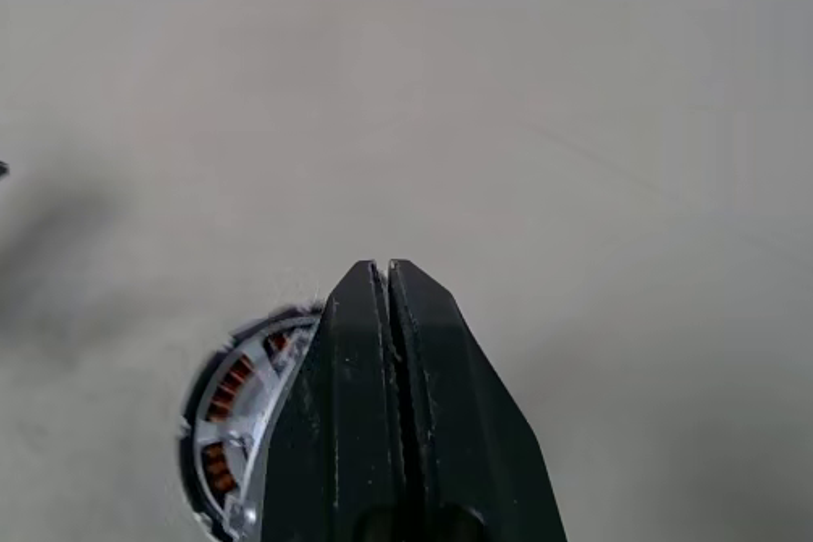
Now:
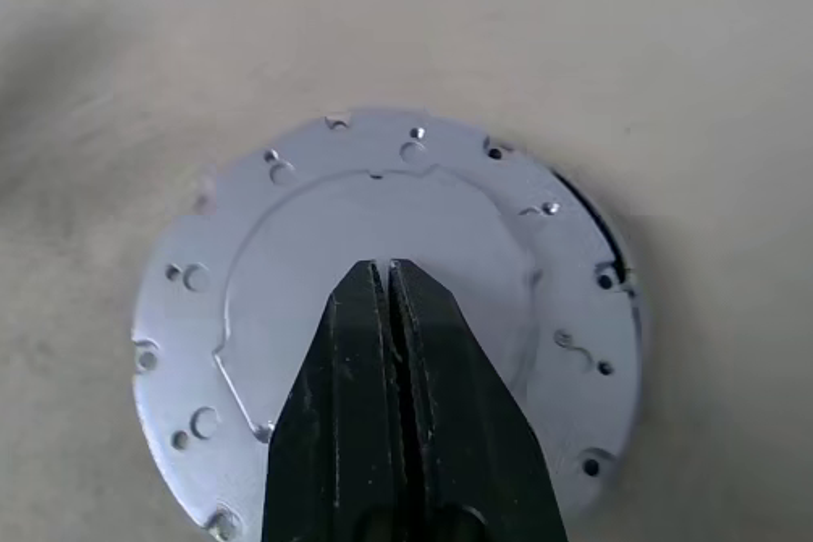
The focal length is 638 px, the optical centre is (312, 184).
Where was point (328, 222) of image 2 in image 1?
[265, 391]
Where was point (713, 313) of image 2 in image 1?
hidden
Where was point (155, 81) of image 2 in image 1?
[149, 248]
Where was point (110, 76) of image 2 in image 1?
[114, 239]
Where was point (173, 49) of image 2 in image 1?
[164, 224]
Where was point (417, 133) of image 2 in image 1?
hidden
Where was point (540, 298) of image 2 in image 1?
hidden
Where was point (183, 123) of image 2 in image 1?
[168, 286]
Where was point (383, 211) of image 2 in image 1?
hidden
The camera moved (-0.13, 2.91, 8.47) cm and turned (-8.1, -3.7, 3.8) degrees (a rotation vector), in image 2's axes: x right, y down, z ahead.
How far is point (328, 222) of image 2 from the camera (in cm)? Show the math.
Same point in image 1: (265, 391)
Lens distortion: small
Without the rotation = (265, 391) rotated by (8.1, 3.7, -3.8) degrees = (318, 296)
Shift in y = 296 − 222 = 74 px
Pixels from centre = 296 − 184 = 112 px
Depth = (focal length × move down − pixels from centre × move ahead) / shift = (638 × 2.91 − 112 × 8.47) / 74 = (1856.58 − 948.64) / 74 = 907.94 / 74 = 12.3 cm
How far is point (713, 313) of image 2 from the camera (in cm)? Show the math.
Same point in image 1: hidden, so can't triangulate
Depth by eye ≈ 12.8 cm
